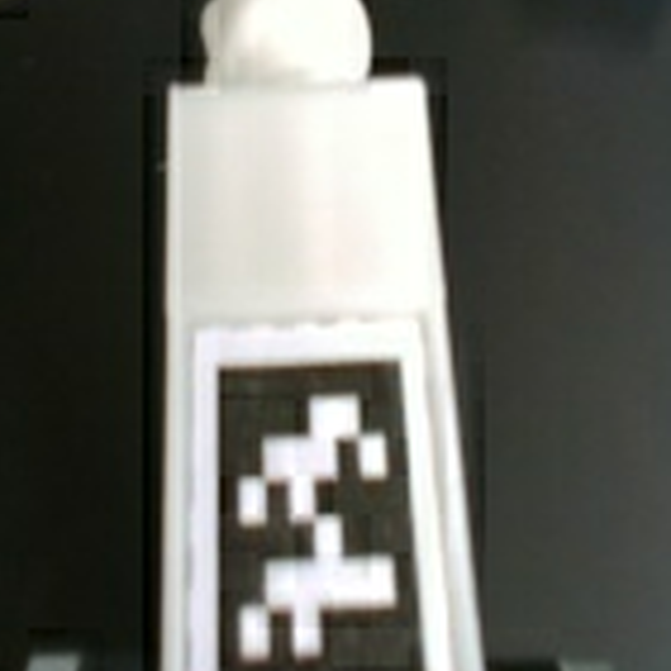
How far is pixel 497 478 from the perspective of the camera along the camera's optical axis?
0.17 m

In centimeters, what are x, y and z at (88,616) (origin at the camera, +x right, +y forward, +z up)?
(-5.1, 15.2, -3.3)

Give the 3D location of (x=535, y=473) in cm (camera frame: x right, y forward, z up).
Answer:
(4.2, 16.6, -1.7)

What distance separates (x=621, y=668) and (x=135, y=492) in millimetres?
101

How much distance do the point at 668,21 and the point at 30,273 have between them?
16.0cm

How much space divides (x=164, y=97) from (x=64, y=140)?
0.03 m

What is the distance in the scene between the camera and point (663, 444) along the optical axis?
6.67 inches

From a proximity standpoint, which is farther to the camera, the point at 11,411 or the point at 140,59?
the point at 140,59

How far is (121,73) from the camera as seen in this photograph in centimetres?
18.5

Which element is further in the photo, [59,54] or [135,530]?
[59,54]

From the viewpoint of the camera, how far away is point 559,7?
0.643ft

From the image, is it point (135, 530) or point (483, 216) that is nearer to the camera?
point (135, 530)

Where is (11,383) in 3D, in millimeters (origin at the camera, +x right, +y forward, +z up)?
(-73, 163, -6)

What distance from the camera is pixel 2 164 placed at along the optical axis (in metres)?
0.18

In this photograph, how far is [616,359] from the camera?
0.17 metres

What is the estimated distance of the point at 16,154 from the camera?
0.18 m

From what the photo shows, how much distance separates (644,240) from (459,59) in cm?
4.9

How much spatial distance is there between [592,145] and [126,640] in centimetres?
12.5

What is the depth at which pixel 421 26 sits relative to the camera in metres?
0.19

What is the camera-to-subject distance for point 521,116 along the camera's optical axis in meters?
0.19

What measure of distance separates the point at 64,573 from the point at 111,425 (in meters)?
0.02
